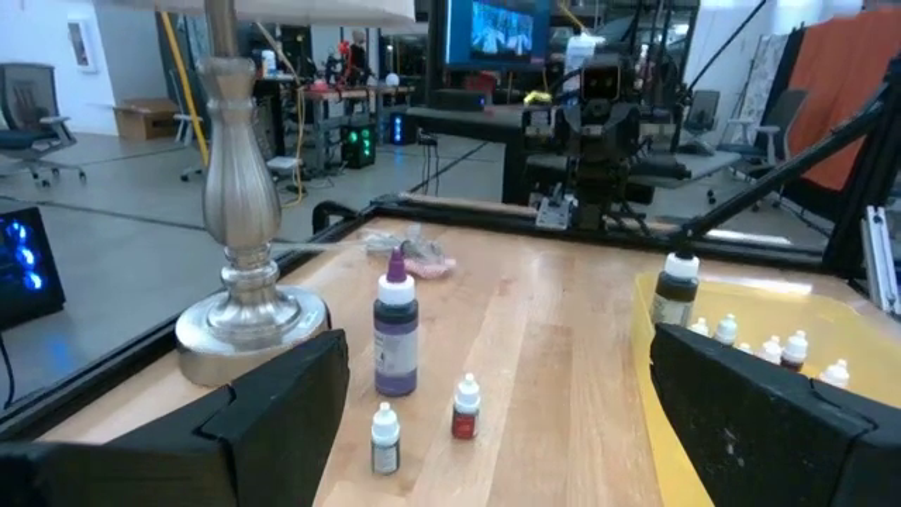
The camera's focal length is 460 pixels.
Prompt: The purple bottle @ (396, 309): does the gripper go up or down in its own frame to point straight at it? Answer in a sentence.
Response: For pointing at the purple bottle @ (396, 309), the required vertical shift in the gripper's frame is down.

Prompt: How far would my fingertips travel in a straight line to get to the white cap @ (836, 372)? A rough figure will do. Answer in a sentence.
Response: The fingertips are 0.38 m from the white cap @ (836, 372).

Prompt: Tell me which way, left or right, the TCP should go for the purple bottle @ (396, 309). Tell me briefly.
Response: Left, no doubt.

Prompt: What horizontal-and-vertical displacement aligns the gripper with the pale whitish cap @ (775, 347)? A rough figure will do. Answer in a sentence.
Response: I'd say 0.27 m right and 0.15 m down.

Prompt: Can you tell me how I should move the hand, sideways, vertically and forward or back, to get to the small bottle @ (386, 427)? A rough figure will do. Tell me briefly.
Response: Looks like 0.05 m left, 0.14 m down and 0.13 m forward.

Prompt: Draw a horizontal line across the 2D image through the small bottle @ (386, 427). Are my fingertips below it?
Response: No.

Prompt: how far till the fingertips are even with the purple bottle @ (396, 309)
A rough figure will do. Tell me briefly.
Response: Something like 0.20 m.

